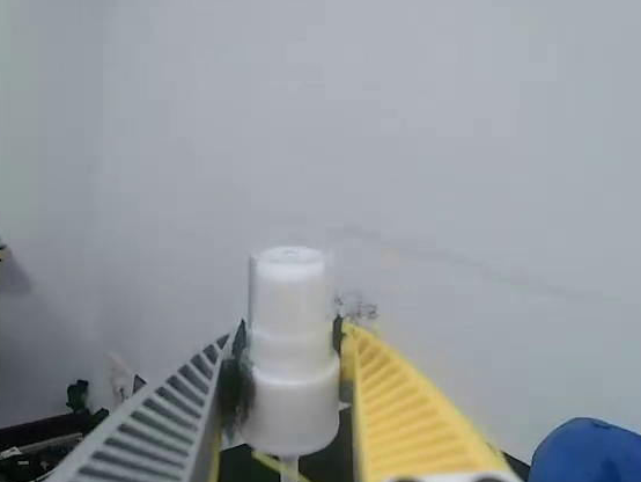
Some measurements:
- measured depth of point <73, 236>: 1.64 meters.
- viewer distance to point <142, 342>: 1.39 meters.
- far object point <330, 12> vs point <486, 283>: Point <330, 12>.
